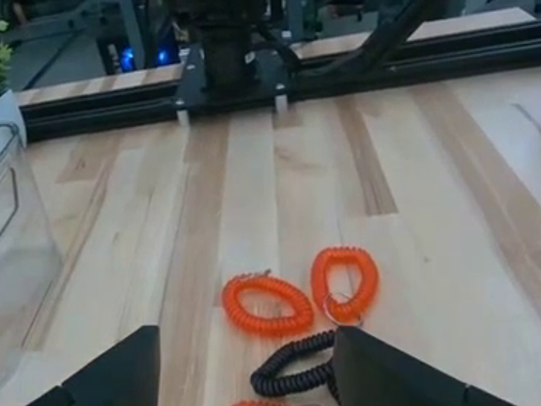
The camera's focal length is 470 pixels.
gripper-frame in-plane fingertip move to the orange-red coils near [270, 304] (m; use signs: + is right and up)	[+0.030, -0.072]
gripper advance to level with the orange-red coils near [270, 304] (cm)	18.4
